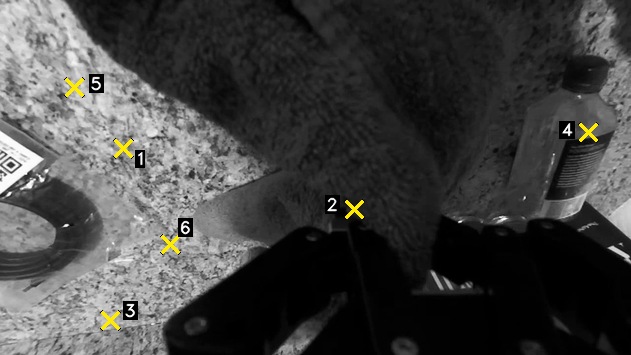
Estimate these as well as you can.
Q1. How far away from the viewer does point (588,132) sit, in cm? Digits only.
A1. 31.7

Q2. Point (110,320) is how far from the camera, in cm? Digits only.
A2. 44.6

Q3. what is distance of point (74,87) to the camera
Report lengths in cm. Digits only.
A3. 27.0

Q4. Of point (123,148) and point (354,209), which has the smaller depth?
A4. point (354,209)

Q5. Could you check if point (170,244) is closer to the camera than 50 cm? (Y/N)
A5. Y.

